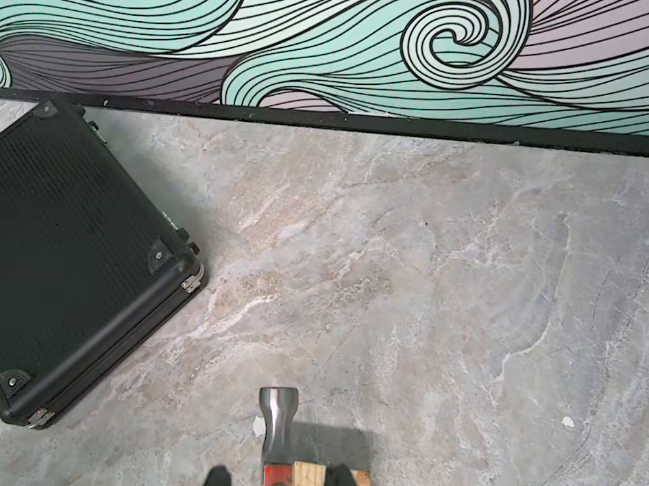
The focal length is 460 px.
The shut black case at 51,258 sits 42cm from the camera.
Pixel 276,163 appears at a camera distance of 53cm.
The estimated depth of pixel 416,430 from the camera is 40cm.
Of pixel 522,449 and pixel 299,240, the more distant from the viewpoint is pixel 299,240.
